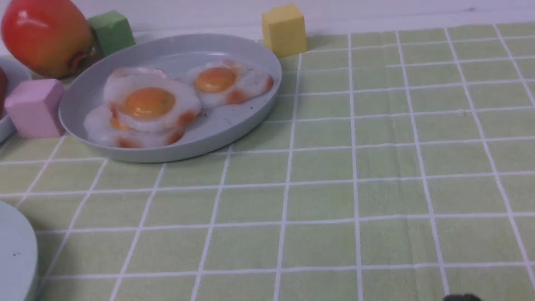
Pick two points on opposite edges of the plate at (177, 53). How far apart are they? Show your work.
Actual span ≈ 18.5 cm
Edge pixels: (61, 121), (281, 77)
Apparent span = sqrt((281 - 61)^2 + (121 - 77)^2) = 224 px
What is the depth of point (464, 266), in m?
0.29
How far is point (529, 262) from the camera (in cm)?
29.1
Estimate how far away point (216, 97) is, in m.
0.44
